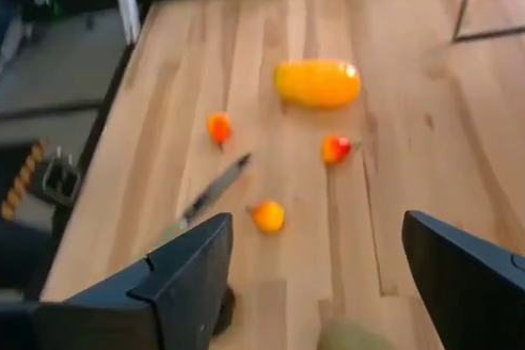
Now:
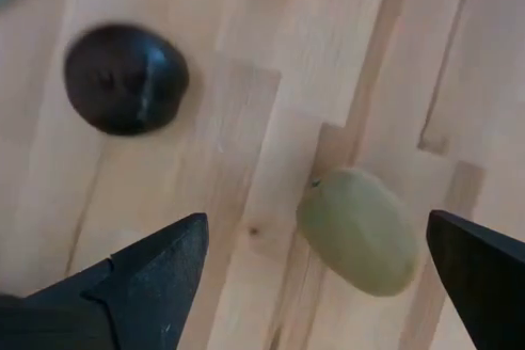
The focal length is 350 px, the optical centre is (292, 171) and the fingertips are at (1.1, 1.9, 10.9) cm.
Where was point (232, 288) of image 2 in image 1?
out of view
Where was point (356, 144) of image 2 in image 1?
[343, 305]
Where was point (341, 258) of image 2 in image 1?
out of view
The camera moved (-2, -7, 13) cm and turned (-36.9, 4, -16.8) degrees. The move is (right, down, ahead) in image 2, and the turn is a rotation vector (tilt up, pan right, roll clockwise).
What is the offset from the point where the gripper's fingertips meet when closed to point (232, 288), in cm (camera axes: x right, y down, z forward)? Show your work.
Same point in image 1: out of view, so can't triangulate
Depth by eye ≈ 20.7 cm
Right of the camera = (x - centre x) * depth / focal length = (232 - 292) * 20.7 / 350 = -3.5 cm
Down from the camera = (y - centre y) * depth / focal length = (288 - 171) * 20.7 / 350 = 6.9 cm
Offset = (right, down, depth) - fingertips = (-3.5, 6.9, 20.7) - (1.1, 1.9, 10.9) = (-4.6, 5.0, 9.8) cm
Between the fingers? no
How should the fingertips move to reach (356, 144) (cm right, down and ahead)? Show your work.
Same point in image 1: (343, 305)
Lens distortion: small
With the camera's turn undone = (343, 305) rotated by (36.9, -4, 16.8) degrees = (310, 79)
Shift in y = 79 - 144 = -65 px
Pixels from centre = 79 - 171 = -92 px
Depth = (focal length * move down - pixels from centre * move ahead) / shift = (350 * (-7) - (-92) * 13) / (-65) = (-2450 - (-1196)) / (-65) = -1254 / (-65) = 19.3 cm
Right of the camera = (x - centre x) * depth / focal length = (356 - 292) * 19.3 / 350 = 3.5 cm
Down from the camera = (y - centre y) * depth / focal length = (144 - 171) * 19.3 / 350 = -1.5 cm
Offset = (right, down, depth) - fingertips = (3.5, -1.5, 19.3) - (1.1, 1.9, 10.9) = (2.4, -3.4, 8.4) cm
Between the fingers? no
